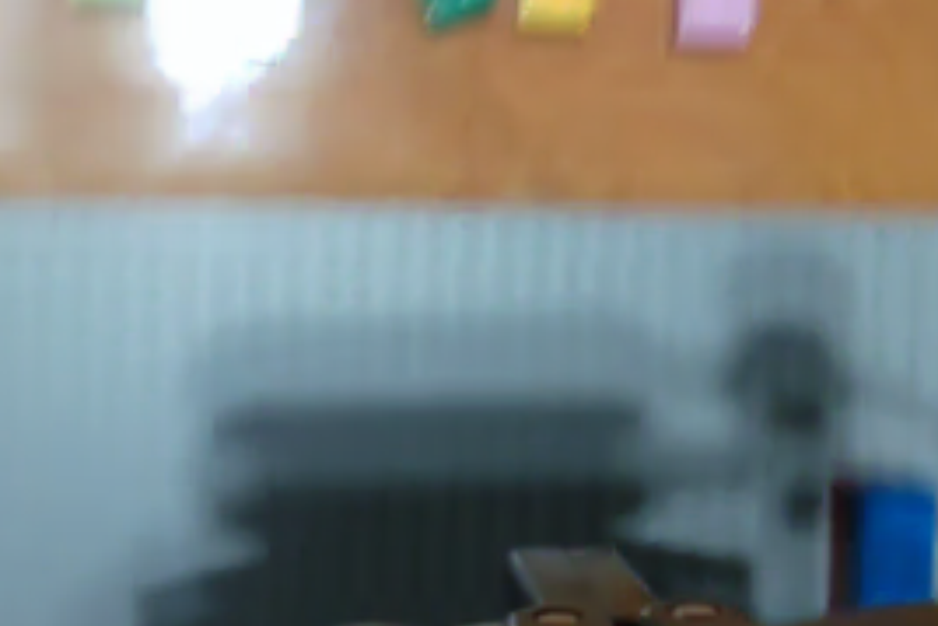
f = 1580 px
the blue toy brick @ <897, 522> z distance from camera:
34.7 centimeters
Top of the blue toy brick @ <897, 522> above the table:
2.1 centimeters
